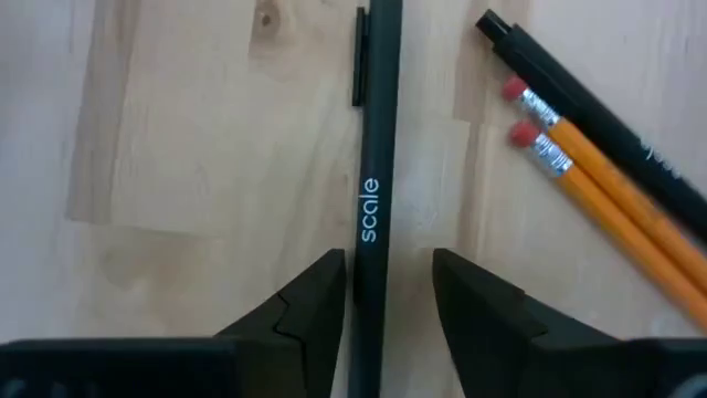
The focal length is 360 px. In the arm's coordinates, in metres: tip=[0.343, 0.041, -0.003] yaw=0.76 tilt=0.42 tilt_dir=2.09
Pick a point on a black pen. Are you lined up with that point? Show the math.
Black pen: at (375, 166)
Going straight down, the gripper lands at: (389, 265)
Error right in the image ≈ -0.006 m
Error up in the image ≈ 0.028 m
Image right, in the arm's axes = (cos(yaw), sin(yaw)) = (cos(0.76), sin(0.76)) = (0.725, 0.689)
Image up, in the arm's axes = (-sin(yaw), cos(yaw)) = (-0.689, 0.725)
Move = error right * image right + error up * image up = -0.006 * (0.725, 0.689) + 0.028 * (-0.689, 0.725) = (-0.024, 0.016) m
Goal = tip + move = (0.343, 0.041) + (-0.024, 0.016) = (0.319, 0.057) m
Length of the move = sqrt((-0.024)^2 + 0.016^2) = 0.029 m
Lined up (within 0.02 m)? 0.029 >= 0.02, so no
